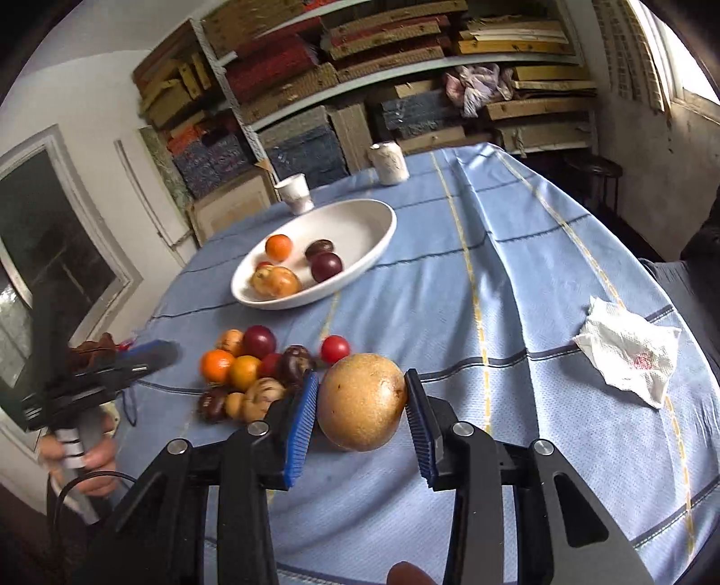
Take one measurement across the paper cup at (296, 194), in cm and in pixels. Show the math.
True size ≈ 6.6 cm
Endpoints: (282, 201), (309, 189)
Apparent size = sqrt((309 - 282)^2 + (201 - 189)^2) = 30 px
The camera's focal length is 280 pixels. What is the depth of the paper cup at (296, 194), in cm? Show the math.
Distance = focal length * true size / apparent size = 280 * 6.6 / 30 = 61.6 cm
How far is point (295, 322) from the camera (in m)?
0.316
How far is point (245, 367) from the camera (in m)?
0.247
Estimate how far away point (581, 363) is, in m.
0.159
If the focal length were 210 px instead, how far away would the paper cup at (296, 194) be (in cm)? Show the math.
Distance = focal length * true size / apparent size = 210 * 6.6 / 30 = 46.2 cm
